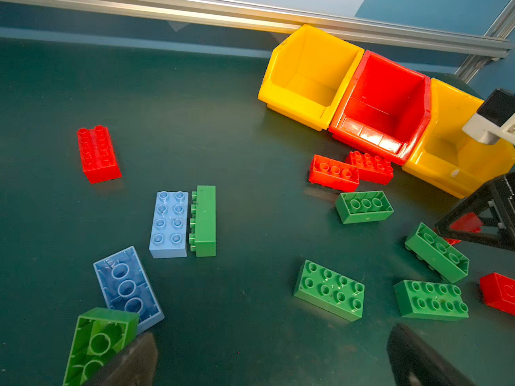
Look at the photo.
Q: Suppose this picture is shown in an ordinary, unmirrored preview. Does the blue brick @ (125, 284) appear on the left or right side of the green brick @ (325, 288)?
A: left
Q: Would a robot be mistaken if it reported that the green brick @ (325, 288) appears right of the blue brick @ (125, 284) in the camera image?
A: no
